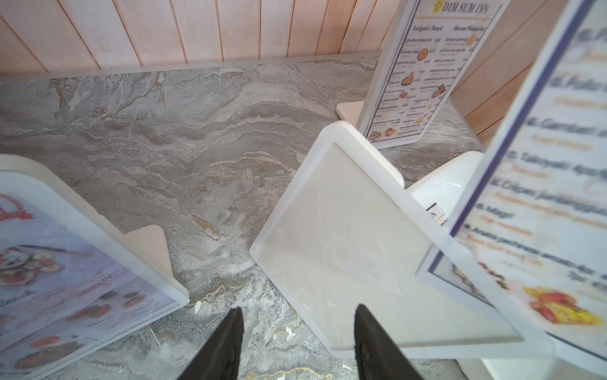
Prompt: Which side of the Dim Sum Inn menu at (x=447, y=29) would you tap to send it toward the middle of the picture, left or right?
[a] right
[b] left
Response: [a]

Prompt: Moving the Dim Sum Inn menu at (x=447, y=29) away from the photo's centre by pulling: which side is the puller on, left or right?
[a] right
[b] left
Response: [a]

